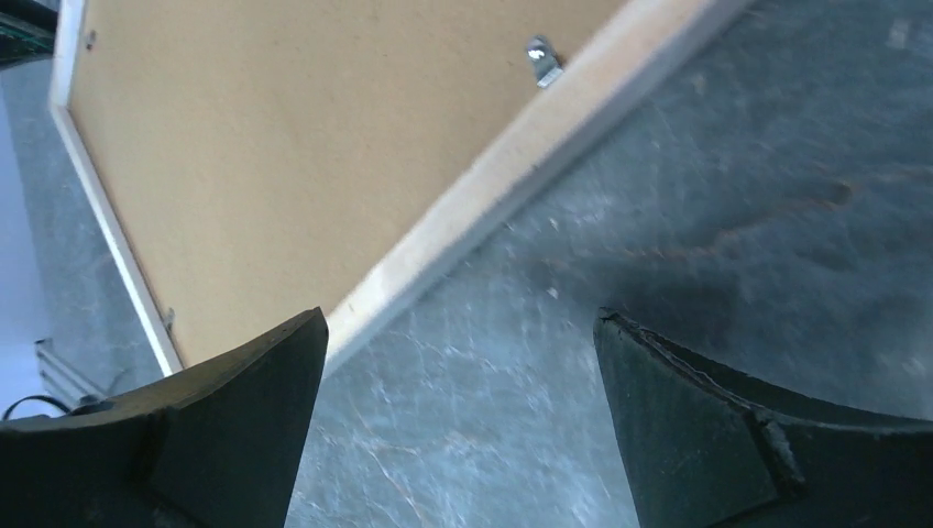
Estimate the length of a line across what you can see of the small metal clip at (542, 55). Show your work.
True size ≈ 1.6 cm
Edge pixels: (536, 35), (551, 82)
Apparent size = √((551 − 536)² + (82 − 35)²) = 49 px
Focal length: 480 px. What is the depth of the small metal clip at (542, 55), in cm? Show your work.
Distance = focal length × true size / apparent size = 480 × 1.6 / 49 = 15.7 cm
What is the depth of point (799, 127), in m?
0.114
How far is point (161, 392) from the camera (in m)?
0.084
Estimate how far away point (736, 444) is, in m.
0.073
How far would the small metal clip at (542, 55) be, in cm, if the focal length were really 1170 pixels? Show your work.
Distance = focal length × true size / apparent size = 1170 × 1.6 / 49 = 38.2 cm
